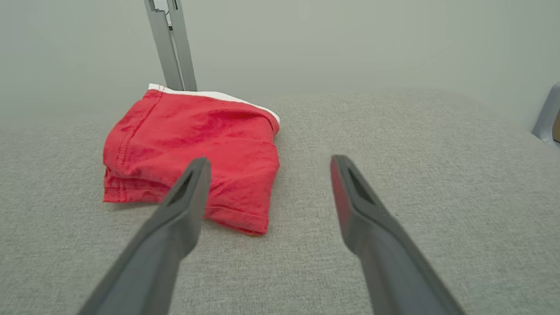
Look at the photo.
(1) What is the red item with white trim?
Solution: A folded piece of cloth or clothing
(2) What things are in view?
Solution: Red folded fabric, grey surface, two gripper fingers, metal post, pale wall
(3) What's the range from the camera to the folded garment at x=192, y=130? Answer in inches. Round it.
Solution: 11 in.
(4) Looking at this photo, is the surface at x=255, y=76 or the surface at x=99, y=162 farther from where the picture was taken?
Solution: The surface at x=255, y=76.
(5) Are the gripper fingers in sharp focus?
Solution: No, they look blurry
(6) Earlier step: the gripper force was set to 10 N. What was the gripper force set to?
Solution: The gripper force was set to 10 N.
